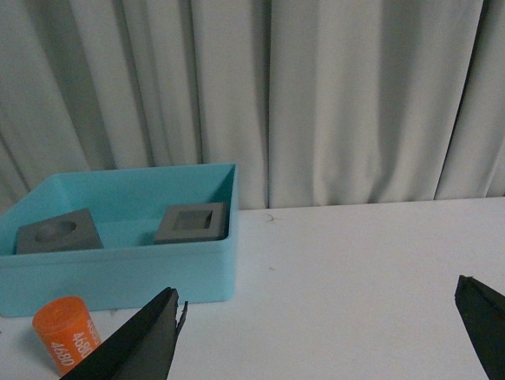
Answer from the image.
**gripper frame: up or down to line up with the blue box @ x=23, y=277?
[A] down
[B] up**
[A]

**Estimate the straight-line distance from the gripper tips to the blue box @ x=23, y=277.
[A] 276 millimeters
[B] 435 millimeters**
[B]

